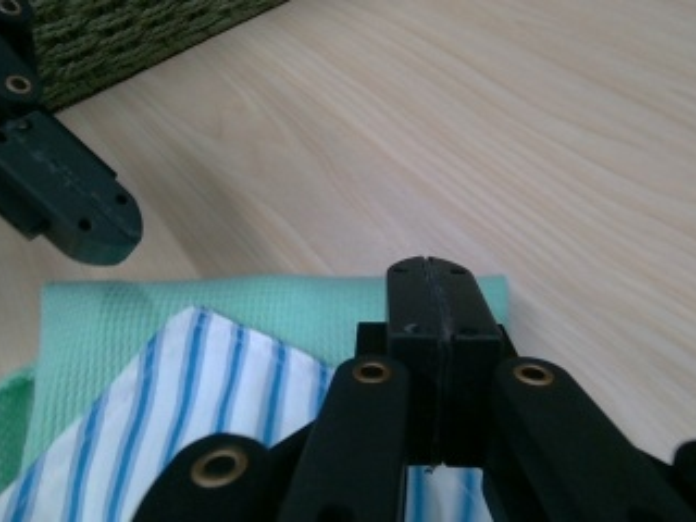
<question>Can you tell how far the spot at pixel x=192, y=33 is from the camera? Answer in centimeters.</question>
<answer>~29.9 cm</answer>
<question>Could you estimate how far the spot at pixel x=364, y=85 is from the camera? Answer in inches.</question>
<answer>~10.1 in</answer>
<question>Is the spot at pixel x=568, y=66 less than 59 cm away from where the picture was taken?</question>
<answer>yes</answer>
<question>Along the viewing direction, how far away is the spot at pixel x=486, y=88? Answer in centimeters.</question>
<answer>~24.3 cm</answer>
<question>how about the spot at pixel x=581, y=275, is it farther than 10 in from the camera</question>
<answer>no</answer>
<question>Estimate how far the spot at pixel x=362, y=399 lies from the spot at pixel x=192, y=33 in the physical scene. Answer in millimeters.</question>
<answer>~302 mm</answer>
